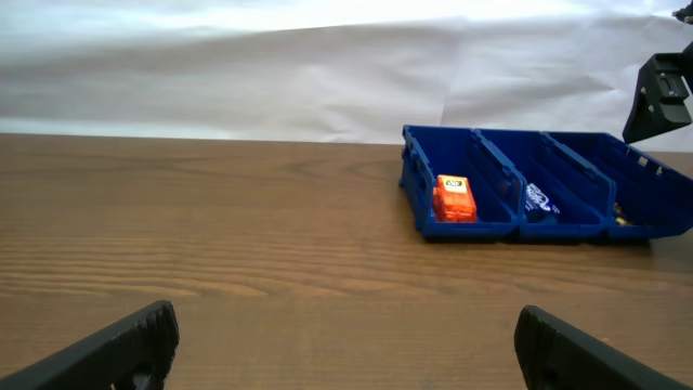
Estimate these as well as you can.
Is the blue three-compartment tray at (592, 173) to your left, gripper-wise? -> no
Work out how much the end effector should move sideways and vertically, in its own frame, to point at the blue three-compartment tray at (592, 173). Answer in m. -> 0.26 m right; 0.08 m down
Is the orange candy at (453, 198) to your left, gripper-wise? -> no
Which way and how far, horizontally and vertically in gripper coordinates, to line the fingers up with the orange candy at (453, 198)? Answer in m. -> 0.11 m right; 0.10 m down
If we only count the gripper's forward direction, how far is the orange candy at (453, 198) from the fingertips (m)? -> 0.29 m
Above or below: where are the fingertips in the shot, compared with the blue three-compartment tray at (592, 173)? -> below
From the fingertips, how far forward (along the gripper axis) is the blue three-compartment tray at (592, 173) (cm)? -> 31 cm
